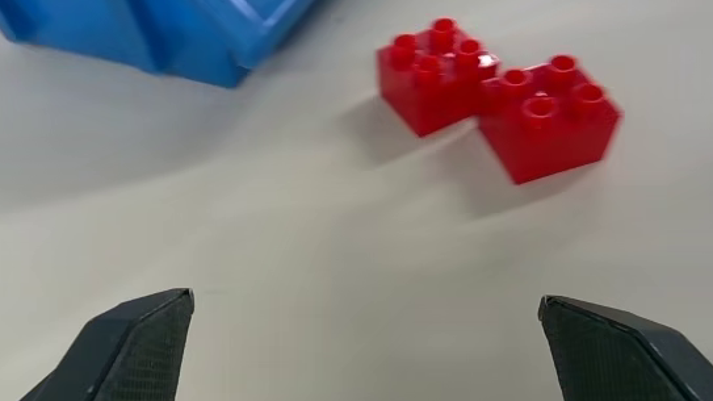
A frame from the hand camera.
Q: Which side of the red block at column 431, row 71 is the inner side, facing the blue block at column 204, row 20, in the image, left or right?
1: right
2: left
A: 2
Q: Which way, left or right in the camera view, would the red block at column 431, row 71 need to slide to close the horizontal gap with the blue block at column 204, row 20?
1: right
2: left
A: 2
